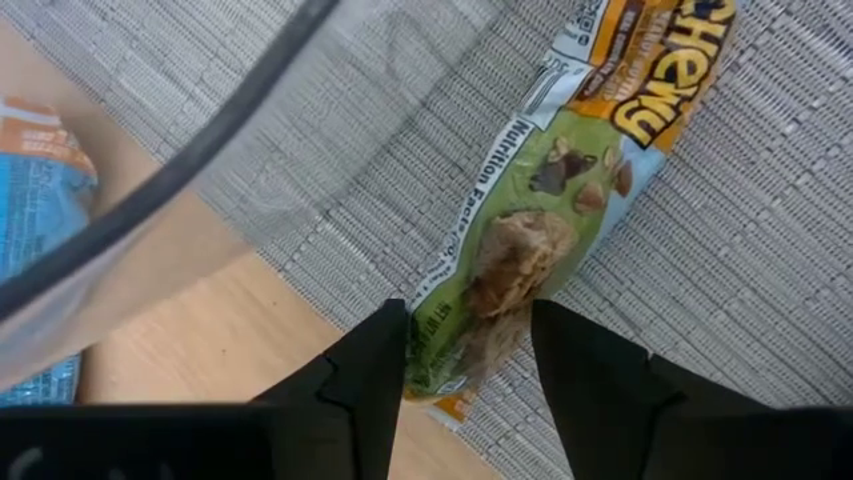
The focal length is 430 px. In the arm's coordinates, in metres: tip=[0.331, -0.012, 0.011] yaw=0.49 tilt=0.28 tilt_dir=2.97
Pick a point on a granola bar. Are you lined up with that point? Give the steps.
Granola bar: pixel (533, 227)
Spot straight below the gripper: (471, 314)
Gap right in the image ≈ 0.014 m
Gap up in the image ≈ 0.024 m
Image right, in the arm's axes = (cos(yaw), sin(yaw)) = (cos(0.49), sin(0.49)) = (0.882, 0.471)
Image up, in the arm's axes = (-sin(yaw), cos(yaw)) = (-0.471, 0.882)
Move = gap right × image right + gap up × image up = 0.014 × (0.882, 0.471) + 0.024 × (-0.471, 0.882) = (0.001, 0.028) m
New position = tip + move = (0.331, -0.012) + (0.001, 0.028) = (0.332, 0.016) m
Length of the move = √(0.001² + 0.028²) = 0.028 m
Lined up (within 0.02 m)? 0.028 ≥ 0.02, so no
